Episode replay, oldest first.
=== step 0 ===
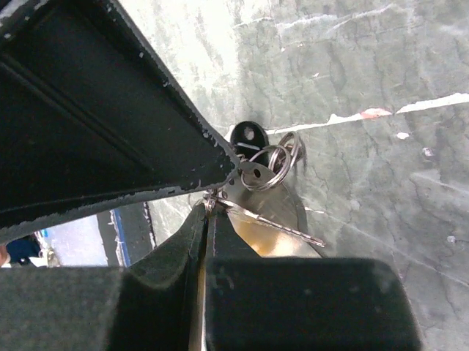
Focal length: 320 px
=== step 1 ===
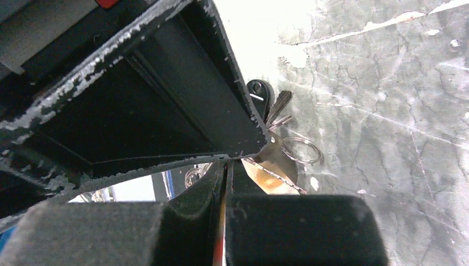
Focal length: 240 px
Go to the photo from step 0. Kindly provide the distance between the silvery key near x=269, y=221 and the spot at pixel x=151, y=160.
Approx. 6.8 centimeters.
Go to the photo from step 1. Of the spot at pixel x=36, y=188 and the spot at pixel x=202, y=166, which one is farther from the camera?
The spot at pixel x=202, y=166.
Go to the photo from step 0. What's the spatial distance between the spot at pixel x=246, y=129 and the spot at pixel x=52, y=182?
Approx. 9.2 centimeters.
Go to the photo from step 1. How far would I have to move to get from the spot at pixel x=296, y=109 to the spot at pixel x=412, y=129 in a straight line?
Approx. 6.2 centimeters.
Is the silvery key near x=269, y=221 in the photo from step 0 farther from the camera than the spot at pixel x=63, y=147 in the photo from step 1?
Yes.
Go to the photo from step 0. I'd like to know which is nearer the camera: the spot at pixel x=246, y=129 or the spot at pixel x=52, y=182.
The spot at pixel x=52, y=182.
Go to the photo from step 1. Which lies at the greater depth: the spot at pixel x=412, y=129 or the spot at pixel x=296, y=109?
The spot at pixel x=296, y=109.
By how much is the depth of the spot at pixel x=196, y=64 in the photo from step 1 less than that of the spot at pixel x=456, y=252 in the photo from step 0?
2.6 centimeters.
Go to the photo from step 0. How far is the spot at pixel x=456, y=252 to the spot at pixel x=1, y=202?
Approx. 13.3 centimeters.
